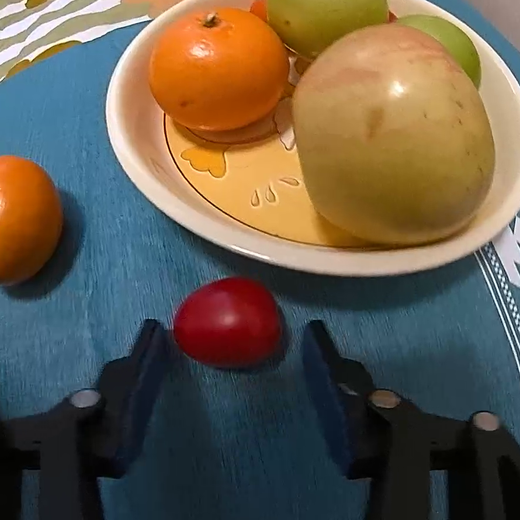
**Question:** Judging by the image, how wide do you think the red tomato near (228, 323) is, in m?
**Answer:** It measures about 0.034 m.

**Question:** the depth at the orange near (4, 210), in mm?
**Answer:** The depth is 119 mm.

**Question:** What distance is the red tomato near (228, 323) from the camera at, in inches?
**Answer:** About 4.2 in.

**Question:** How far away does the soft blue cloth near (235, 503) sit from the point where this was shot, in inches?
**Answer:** Approximately 4.0 in.

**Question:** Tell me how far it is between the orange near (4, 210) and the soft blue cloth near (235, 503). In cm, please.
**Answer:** Looks like 13.7 cm.

